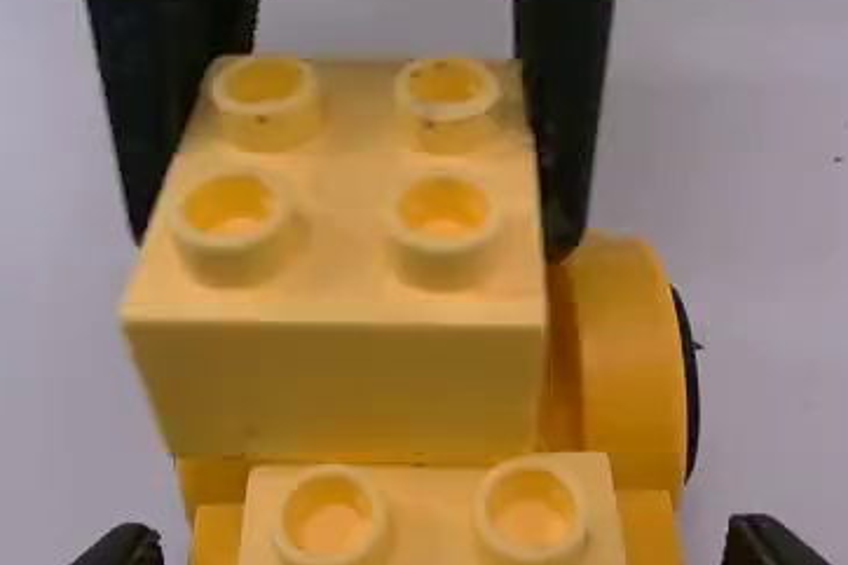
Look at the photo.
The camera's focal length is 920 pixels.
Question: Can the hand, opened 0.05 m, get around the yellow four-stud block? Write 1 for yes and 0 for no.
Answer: 1

